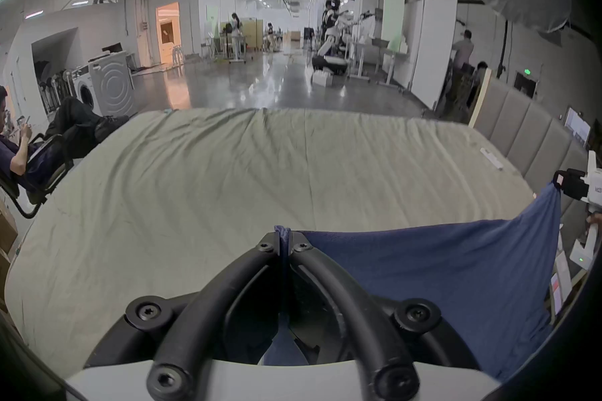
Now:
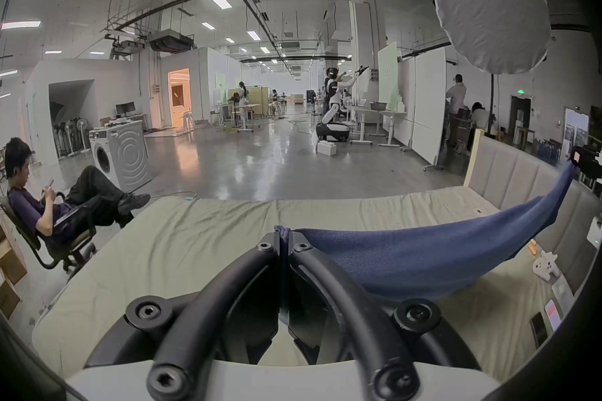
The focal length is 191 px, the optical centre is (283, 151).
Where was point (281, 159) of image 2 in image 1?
[274, 90]
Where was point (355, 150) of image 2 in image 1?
[352, 84]
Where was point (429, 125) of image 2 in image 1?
[432, 69]
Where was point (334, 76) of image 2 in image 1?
[334, 8]
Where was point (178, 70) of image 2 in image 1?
[167, 5]
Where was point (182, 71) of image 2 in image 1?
[171, 6]
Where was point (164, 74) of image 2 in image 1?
[152, 11]
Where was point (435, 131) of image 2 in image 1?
[438, 76]
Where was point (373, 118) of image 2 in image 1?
[373, 59]
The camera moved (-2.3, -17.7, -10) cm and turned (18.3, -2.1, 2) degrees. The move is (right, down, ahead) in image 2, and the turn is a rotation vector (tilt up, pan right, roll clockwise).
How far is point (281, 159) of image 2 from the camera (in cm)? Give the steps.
Same point in image 1: (274, 90)
Lens distortion: small
With the camera's turn undone = (274, 90) rotated by (-18.3, 2.1, -2) degrees = (280, 153)
Disparity in y = 153 - 159 = -6 px, too small to triangulate
Depth ≈ 308.2 cm
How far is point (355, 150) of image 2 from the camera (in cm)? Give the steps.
Same point in image 1: (352, 84)
Lens distortion: small
With the camera's turn undone = (352, 84) rotated by (-18.3, 2.1, -2) degrees = (355, 145)
Disparity in y = 145 - 150 = -5 px, too small to triangulate
Depth ≈ 336.6 cm
